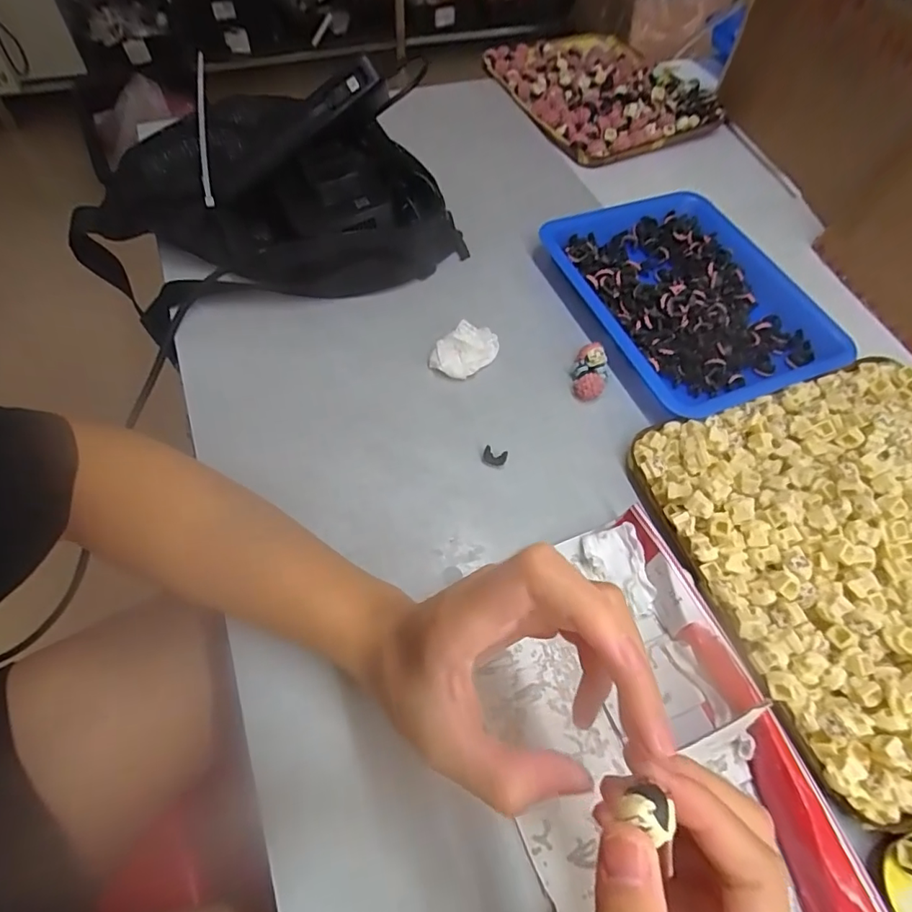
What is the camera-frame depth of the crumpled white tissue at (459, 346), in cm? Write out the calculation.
Edges: (477, 327), (451, 378)
Real span parallel to the image plane ≈ 4.3 cm
Span in the image = √((477 − 451)² + (378 − 327)²) = 57 px
Focal length ≈ 520 px
Depth = focal length × real span / span in the image = 520 × 4.3 / 57 = 39.2 cm
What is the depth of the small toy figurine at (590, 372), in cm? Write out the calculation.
Edges: (595, 341), (586, 402)
Real span parallel to the image plane ≈ 4.5 cm
Span in the image = √((595 − 586)² + (402 − 341)²) = 62 px
Depth = focal length × real span / span in the image = 520 × 4.5 / 62 = 37.7 cm
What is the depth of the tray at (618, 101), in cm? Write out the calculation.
Edges: (483, 55), (724, 117)
Real span parallel to the image plane ≈ 29.4 cm
Span in the image = √((724 − 483)² + (117 − 55)²) = 249 px
Depth = focal length × real span / span in the image = 520 × 29.4 / 249 = 61.4 cm
